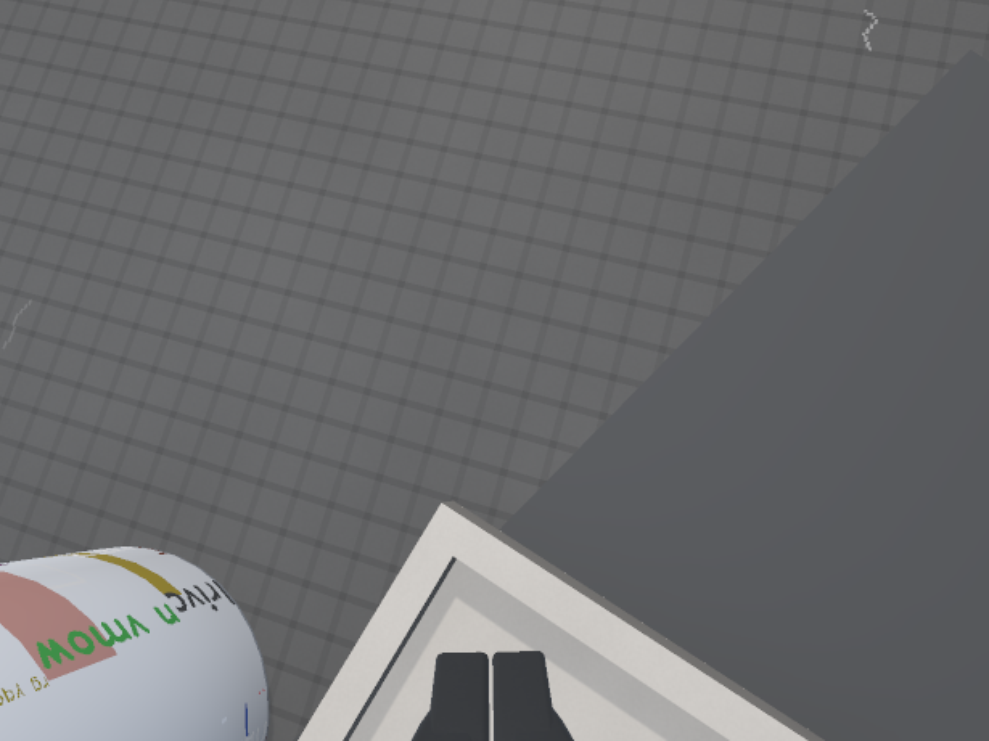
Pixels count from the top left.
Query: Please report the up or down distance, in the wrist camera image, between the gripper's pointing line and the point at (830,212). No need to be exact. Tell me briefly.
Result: A correction of 3 inches up.
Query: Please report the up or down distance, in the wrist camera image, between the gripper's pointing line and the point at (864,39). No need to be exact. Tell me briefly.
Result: A correction of 5 inches up.
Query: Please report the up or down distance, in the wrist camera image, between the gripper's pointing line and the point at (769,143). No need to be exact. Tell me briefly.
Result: A correction of 4 inches up.
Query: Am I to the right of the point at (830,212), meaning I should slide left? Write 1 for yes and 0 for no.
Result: 0
